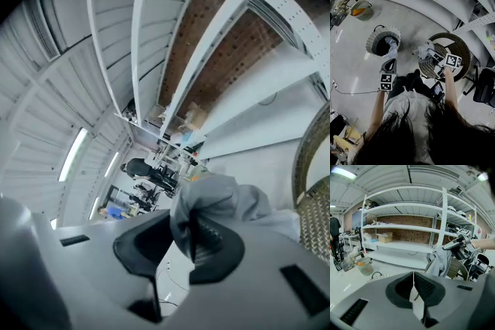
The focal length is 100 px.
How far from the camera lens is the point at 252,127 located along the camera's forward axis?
0.800 metres

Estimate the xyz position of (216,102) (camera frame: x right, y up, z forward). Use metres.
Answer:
(0.616, 0.791, 1.032)

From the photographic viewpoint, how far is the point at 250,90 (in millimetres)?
440

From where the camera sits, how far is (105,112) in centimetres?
258.3

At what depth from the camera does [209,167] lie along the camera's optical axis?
1.660 m

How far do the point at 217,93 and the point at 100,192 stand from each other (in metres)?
5.809

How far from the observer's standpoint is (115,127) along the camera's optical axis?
12.469 ft

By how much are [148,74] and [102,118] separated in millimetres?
2352

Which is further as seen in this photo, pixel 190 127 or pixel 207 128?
pixel 190 127

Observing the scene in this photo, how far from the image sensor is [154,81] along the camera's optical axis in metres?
1.101

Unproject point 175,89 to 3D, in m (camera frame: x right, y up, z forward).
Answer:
(0.134, 1.184, 1.351)

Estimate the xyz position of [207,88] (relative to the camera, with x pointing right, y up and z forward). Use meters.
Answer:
(0.533, 1.028, 1.069)

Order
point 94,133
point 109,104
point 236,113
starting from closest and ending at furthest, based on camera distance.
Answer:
point 236,113 < point 94,133 < point 109,104

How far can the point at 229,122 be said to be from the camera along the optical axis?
51.12 inches

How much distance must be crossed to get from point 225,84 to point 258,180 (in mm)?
1159

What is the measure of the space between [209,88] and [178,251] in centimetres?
244.1

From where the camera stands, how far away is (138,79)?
2.532 feet

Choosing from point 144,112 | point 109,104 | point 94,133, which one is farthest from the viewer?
point 109,104

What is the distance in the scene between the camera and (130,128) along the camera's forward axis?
4.267 meters

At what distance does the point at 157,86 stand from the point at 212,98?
0.857 meters

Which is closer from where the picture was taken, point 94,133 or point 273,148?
point 273,148

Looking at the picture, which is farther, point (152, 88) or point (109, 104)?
point (109, 104)

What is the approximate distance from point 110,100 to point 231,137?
3237 mm
